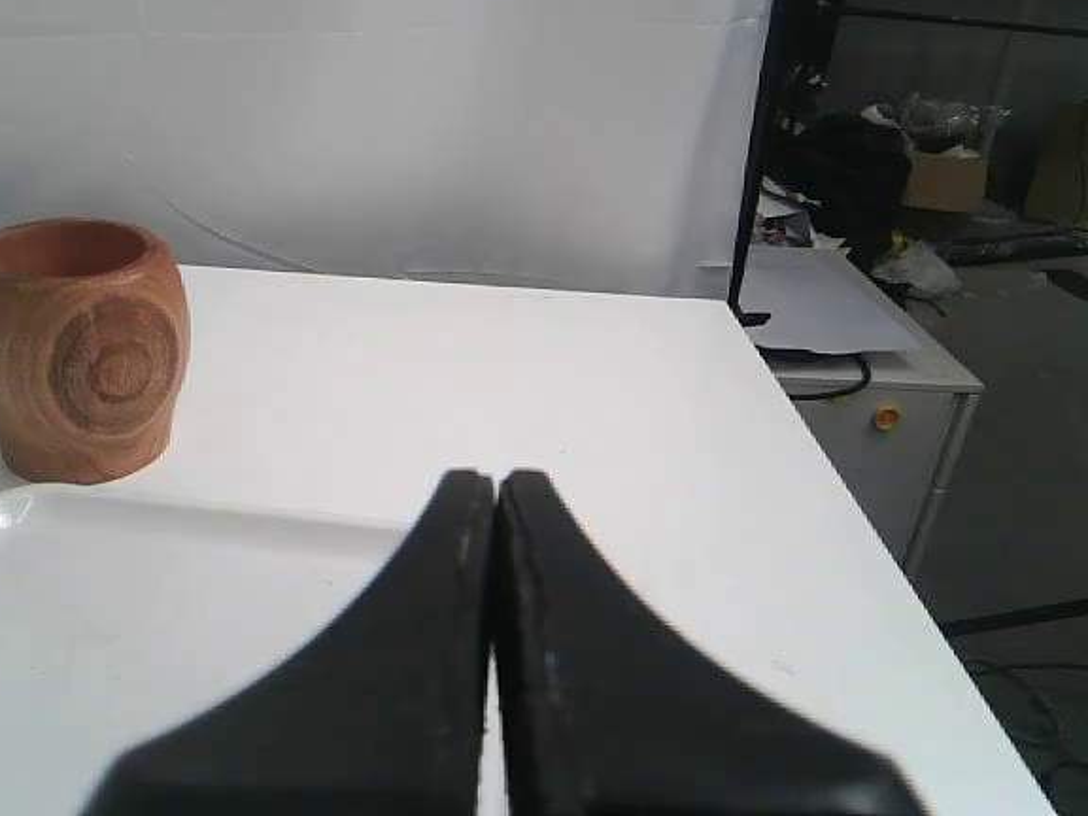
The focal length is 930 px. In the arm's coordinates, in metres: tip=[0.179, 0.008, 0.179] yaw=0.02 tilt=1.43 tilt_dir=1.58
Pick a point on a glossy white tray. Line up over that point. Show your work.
Glossy white tray: pixel (85, 637)
Spot straight below the gripper: below the picture
Offset right in the picture ≈ -0.135 m
Offset up in the picture ≈ 0.177 m
Picture right, in the arm's axes = (cos(yaw), sin(yaw)) = (cos(0.02), sin(0.02)) = (1.000, 0.020)
Picture up, in the arm's axes = (-sin(yaw), cos(yaw)) = (-0.020, 1.000)
Move = offset right × picture right + offset up × picture up = -0.135 × (1.000, 0.020) + 0.177 × (-0.020, 1.000) = (-0.139, 0.174) m
Target = tip + move = (0.179, 0.008) + (-0.139, 0.174) = (0.040, 0.182) m
Distance to move = √((-0.139)² + 0.174²) = 0.223 m
Already lined up (within 0.02 m)? 0.223 ≥ 0.02, so no
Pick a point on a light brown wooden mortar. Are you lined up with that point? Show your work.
Light brown wooden mortar: pixel (74, 350)
Spot straight below the gripper: below the picture
Offset right in the picture ≈ -0.168 m
Offset up in the picture ≈ 0.272 m
Picture right, in the arm's axes = (cos(yaw), sin(yaw)) = (cos(0.02), sin(0.02)) = (1.000, 0.020)
Picture up, in the arm's axes = (-sin(yaw), cos(yaw)) = (-0.020, 1.000)
Move = offset right × picture right + offset up × picture up = -0.168 × (1.000, 0.020) + 0.272 × (-0.020, 1.000) = (-0.173, 0.269) m
Target = tip + move = (0.179, 0.008) + (-0.173, 0.269) = (0.006, 0.277) m
Distance to move = √((-0.173)² + 0.269²) = 0.320 m
Lined up (within 0.02 m)? 0.320 ≥ 0.02, so no
